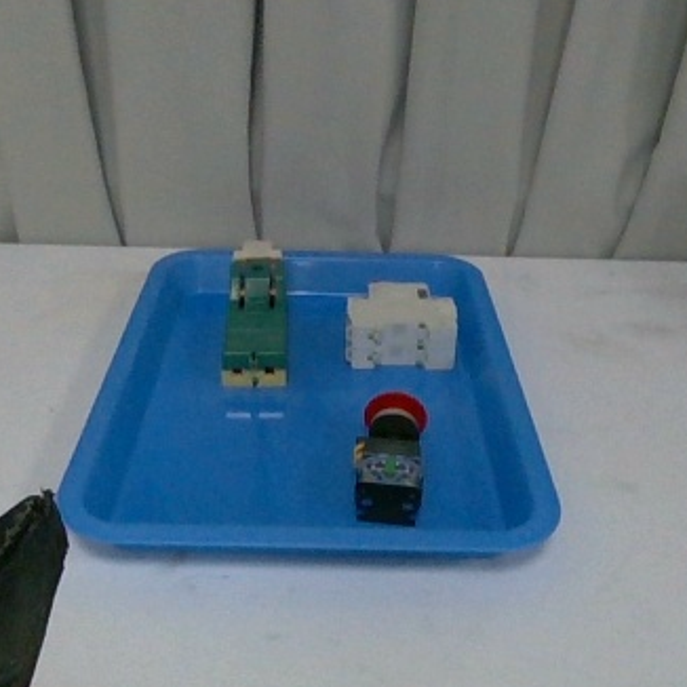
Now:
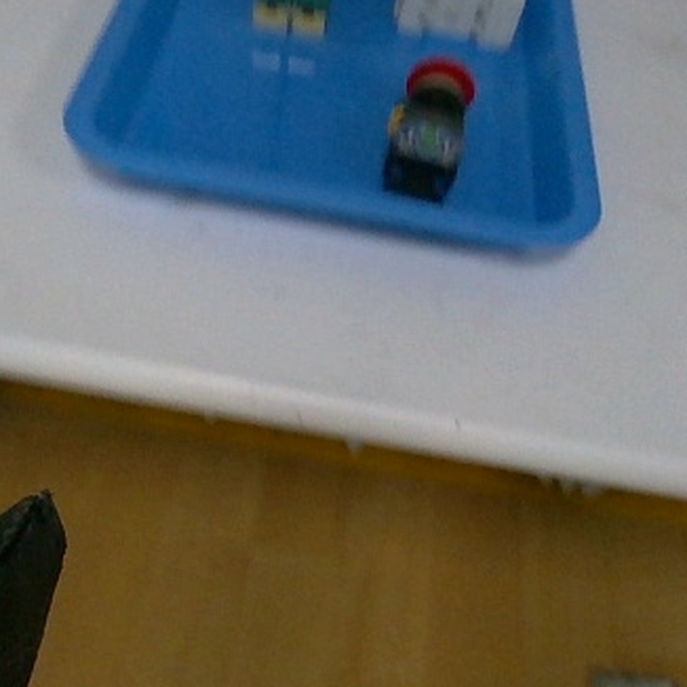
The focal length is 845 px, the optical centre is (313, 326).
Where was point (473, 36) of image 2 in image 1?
[419, 365]
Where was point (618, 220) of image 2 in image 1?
[581, 509]
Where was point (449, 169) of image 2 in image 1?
[415, 492]
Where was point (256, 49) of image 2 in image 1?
[227, 411]
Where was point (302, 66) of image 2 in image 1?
[271, 418]
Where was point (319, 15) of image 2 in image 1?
[279, 373]
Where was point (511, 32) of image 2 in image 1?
[451, 357]
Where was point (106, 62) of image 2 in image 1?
[92, 447]
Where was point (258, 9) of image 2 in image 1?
[225, 375]
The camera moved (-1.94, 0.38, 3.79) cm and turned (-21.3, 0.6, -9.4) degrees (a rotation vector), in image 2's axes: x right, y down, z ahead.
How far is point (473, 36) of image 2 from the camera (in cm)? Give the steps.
In image 1: (419, 365)
Lens distortion: small
Without the rotation = (419, 365) rotated by (21.3, -0.6, 9.4) degrees = (434, 60)
Parallax in x = 434 - 473 = -39 px
Pixels from centre = 434 - 313 = 121 px
Depth = (focal length * move right - pixels from centre * move ahead) / parallax = (845 * (-1.94) - 121 * 3.79) / (-39) = (-1639.3 - 458.59) / (-39) = -2097.89 / (-39) = 53.8 cm
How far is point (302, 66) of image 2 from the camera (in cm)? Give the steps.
In image 1: (271, 418)
Lens distortion: small
Without the rotation = (271, 418) rotated by (21.3, -0.6, 9.4) degrees = (272, 90)
Parallax in x = 272 - 302 = -30 px
Pixels from centre = 272 - 313 = -41 px
Depth = (focal length * move right - pixels from centre * move ahead) / parallax = (845 * (-1.94) - (-41) * 3.79) / (-30) = (-1639.3 - (-155.39)) / (-30) = -1483.91 / (-30) = 49.5 cm
